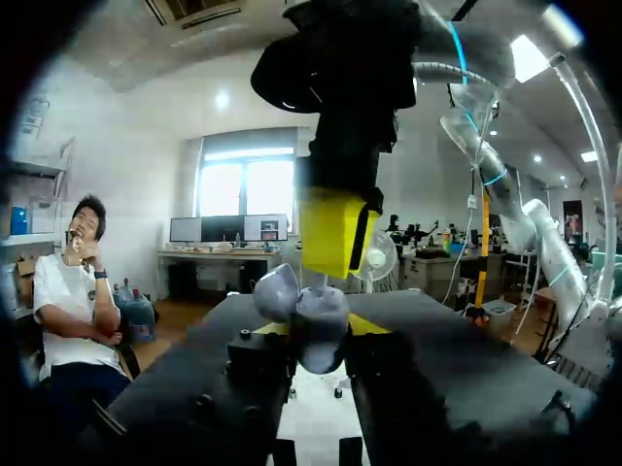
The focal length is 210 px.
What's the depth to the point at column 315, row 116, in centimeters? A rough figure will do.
244cm.
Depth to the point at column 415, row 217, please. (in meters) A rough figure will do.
2.84m.
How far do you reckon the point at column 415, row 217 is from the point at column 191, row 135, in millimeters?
3723mm.
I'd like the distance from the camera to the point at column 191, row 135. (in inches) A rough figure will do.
97in.
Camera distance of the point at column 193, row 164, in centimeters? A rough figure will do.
268cm.
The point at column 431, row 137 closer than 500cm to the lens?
Yes.
